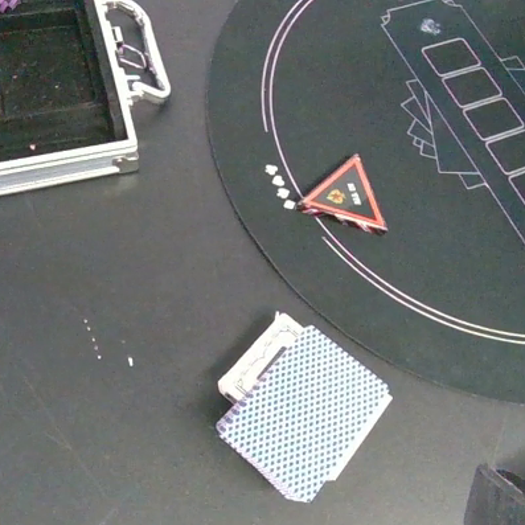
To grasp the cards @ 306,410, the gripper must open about 3.5 inches.
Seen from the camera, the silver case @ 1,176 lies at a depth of 13.8 inches.
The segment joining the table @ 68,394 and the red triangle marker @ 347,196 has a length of 9.5 inches.
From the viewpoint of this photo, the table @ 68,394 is 13.0 inches away.
